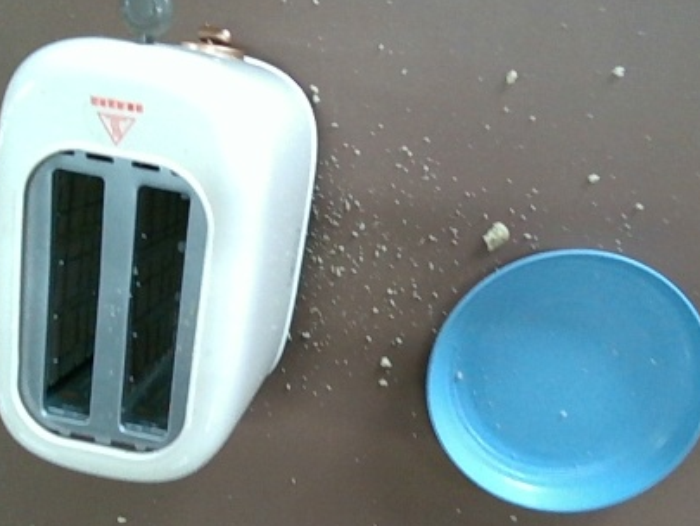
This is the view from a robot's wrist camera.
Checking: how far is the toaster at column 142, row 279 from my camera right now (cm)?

about 33.4 centimeters

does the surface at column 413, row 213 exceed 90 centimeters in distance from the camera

nope

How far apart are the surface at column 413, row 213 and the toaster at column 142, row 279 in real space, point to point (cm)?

about 19.8 centimeters

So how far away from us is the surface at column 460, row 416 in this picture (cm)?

about 48.4 centimeters

